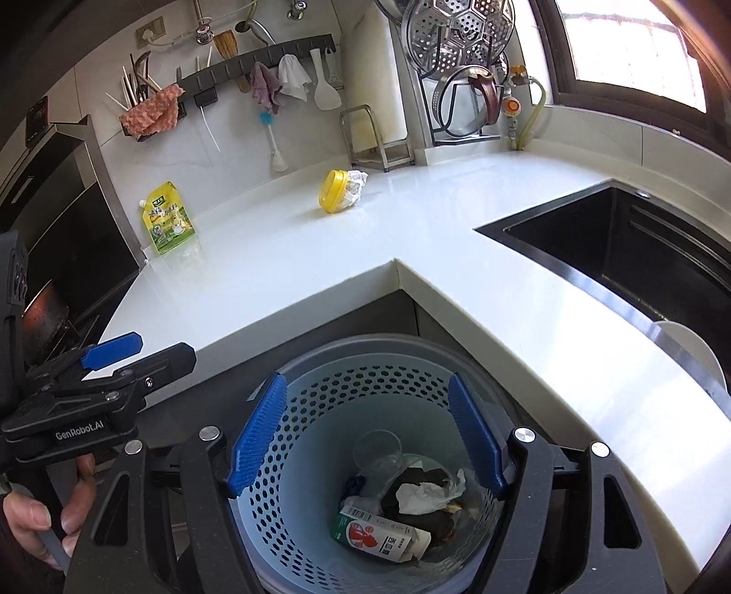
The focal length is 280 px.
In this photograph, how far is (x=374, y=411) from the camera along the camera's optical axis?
348 millimetres

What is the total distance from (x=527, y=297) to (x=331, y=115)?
0.73 metres

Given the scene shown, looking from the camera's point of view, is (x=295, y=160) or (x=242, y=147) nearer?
(x=242, y=147)

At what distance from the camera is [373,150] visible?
0.63 m

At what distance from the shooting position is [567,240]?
32.5cm

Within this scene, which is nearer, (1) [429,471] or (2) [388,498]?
(2) [388,498]

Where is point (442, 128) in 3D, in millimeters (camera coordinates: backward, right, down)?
(-491, 162, -390)

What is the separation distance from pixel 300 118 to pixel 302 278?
60.4 cm

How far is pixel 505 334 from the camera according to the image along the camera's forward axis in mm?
164

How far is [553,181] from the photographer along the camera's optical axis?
37.1 cm

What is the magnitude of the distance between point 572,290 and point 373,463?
0.37 meters

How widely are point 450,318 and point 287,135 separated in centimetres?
69.7

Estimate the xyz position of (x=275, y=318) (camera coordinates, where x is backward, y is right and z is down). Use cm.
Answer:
(-25.0, -8.5, 0.6)

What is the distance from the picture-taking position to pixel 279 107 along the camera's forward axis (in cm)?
55.8

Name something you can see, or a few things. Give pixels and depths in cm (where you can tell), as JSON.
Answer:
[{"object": "clear plastic cup", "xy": [379, 451]}, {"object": "milk carton", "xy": [384, 534], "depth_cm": 27.2}]

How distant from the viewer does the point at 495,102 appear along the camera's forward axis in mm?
403

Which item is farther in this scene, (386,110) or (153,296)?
(386,110)

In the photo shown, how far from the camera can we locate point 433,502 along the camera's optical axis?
0.29 m
